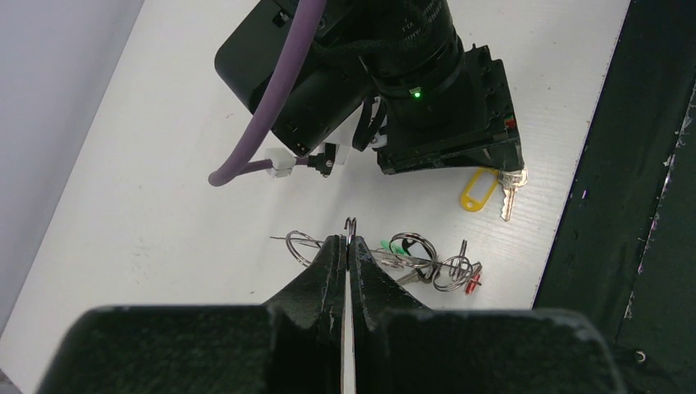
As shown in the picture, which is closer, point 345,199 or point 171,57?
point 345,199

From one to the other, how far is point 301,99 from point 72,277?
25.17 inches

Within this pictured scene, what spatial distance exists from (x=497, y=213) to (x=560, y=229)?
5.4 cm

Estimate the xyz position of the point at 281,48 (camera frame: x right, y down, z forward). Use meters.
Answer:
(-0.036, -0.075, 0.176)

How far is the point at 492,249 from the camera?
33.2 cm

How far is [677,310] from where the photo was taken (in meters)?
0.269

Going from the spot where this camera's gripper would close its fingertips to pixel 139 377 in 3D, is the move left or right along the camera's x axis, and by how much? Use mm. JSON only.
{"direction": "left", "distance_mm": 17}

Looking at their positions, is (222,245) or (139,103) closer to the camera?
(222,245)

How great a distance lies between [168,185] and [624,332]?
57.5 centimetres

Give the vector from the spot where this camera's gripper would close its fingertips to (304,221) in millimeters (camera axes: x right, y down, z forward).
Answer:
(-57, 7, 276)

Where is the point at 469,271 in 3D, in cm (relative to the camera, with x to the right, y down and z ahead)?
(11.1, 6.8, 33.7)

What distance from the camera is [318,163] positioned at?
30.7 centimetres

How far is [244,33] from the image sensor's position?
18.5cm

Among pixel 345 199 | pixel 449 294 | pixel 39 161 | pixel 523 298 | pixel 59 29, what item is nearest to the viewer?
pixel 523 298

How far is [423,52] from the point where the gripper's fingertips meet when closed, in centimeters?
10.8

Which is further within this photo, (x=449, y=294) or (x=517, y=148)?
(x=449, y=294)

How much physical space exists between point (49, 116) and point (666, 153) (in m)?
0.826

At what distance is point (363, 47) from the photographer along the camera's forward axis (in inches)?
6.75

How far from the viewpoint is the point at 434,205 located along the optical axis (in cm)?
36.2

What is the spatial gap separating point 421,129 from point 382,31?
3.51 inches

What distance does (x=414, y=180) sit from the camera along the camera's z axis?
1.237ft

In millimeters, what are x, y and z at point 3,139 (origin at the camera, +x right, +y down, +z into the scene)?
(-548, -95, 551)

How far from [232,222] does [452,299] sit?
0.968 feet

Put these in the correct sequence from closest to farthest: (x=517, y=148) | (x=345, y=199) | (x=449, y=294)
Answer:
(x=517, y=148), (x=449, y=294), (x=345, y=199)

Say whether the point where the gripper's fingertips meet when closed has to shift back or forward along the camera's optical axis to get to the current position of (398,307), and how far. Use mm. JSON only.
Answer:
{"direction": "back", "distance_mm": 73}

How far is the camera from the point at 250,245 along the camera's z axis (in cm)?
45.2

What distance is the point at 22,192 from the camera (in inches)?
23.38
